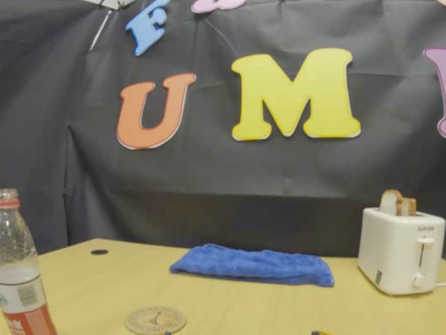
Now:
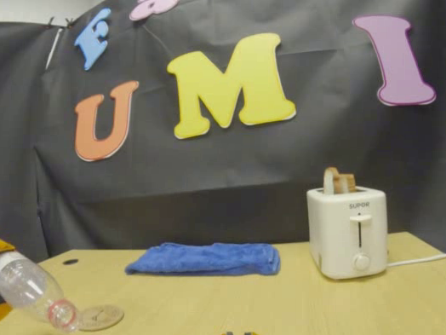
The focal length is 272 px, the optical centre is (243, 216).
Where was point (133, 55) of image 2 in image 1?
[192, 48]
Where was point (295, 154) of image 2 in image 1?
[354, 172]
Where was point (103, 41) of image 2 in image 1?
[159, 29]
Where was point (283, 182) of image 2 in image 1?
[339, 198]
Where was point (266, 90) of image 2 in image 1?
[334, 105]
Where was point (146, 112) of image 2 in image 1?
[202, 108]
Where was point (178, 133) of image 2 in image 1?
[236, 134]
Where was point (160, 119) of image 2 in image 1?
[216, 117]
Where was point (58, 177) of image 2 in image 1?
[91, 161]
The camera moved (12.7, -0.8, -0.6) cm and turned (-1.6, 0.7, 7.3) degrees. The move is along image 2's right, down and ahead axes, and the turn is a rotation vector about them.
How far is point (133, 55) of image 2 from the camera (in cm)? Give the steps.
Match in image 1: (192, 48)
Lens distortion: too large to triangulate
Depth by eye ≈ 78.1 cm
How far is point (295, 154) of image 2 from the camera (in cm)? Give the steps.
Match in image 1: (354, 172)
Lens distortion: too large to triangulate
Depth by eye ≈ 64.4 cm
